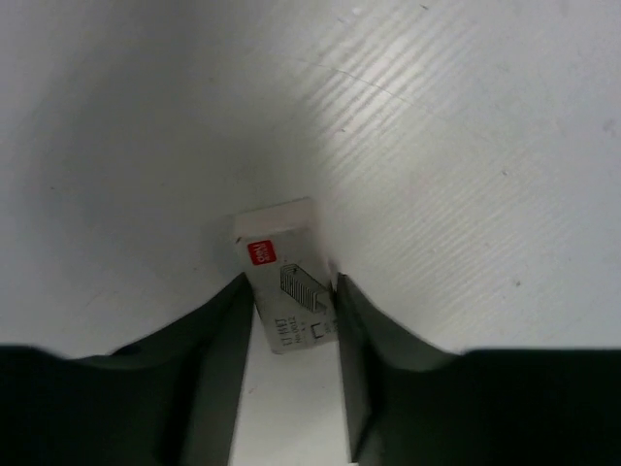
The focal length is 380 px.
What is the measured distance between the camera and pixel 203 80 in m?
0.119

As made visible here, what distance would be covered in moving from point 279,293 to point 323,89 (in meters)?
0.071

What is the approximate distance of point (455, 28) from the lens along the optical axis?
0.395 ft

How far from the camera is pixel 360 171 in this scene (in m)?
0.137

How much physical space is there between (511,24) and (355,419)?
12.8 centimetres

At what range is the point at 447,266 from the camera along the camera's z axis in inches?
6.25

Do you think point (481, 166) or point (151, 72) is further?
point (481, 166)

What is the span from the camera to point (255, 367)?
0.171m

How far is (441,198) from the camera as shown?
0.145 m

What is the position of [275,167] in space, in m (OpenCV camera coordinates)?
(-0.013, -0.025, 0.134)

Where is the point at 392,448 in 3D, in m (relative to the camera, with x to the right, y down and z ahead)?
(0.013, 0.034, 0.061)

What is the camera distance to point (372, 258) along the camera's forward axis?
153mm

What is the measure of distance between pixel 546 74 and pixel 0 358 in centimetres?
16.0

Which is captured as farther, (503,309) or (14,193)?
(503,309)

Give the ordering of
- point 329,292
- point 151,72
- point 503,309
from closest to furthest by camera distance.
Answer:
point 151,72
point 329,292
point 503,309

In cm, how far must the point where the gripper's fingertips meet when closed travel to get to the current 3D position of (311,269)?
1.9

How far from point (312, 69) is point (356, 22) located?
0.019m

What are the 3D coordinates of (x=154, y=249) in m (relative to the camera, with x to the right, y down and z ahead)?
(-0.058, 0.004, 0.142)

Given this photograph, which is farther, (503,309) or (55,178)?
(503,309)

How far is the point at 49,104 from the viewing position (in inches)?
4.63

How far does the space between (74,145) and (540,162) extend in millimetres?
166

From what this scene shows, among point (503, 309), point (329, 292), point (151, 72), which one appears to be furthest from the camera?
point (503, 309)

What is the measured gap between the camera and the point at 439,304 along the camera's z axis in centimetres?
16.7

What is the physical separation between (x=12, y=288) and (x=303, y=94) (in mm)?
131

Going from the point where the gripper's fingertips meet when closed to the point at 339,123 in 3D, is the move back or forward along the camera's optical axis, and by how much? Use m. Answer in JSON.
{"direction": "back", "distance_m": 0.020}

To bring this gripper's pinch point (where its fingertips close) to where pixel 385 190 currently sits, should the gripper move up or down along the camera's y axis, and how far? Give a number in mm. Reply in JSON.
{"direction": "up", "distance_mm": 34}

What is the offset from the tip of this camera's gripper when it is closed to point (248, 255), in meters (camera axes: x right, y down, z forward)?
(-0.015, -0.011, -0.019)
